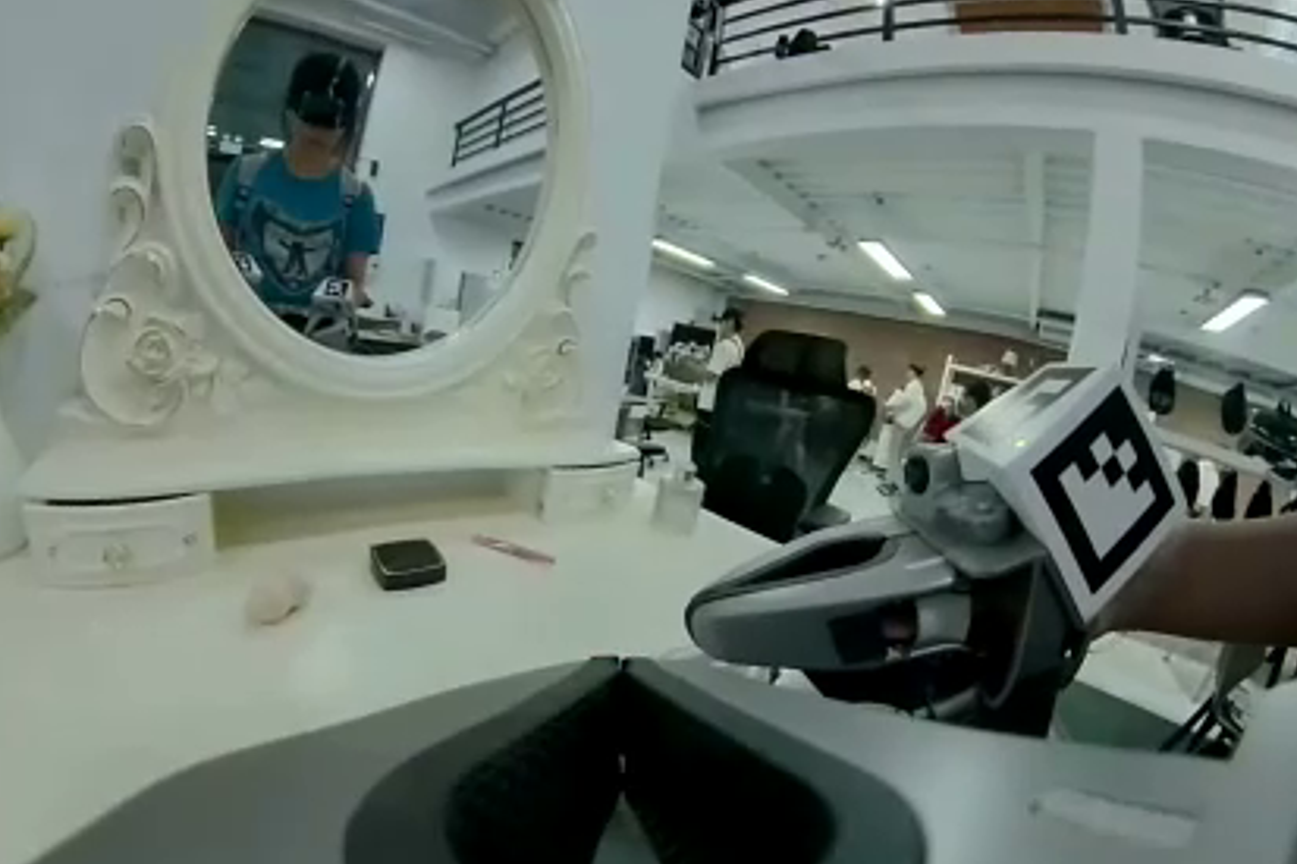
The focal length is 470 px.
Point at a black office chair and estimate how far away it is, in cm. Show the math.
Position in the image: (774, 432)
Endpoints: (718, 397), (850, 463)
Size in pixels = √((850 − 718)² + (463 − 397)²) = 148 px
Physical size ≈ 46.4 cm
Depth = focal length × physical size ÷ size in pixels = 470 × 46.4 ÷ 148 = 147.4 cm
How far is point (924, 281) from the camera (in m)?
4.252
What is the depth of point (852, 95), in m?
2.084
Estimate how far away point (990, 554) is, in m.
0.134
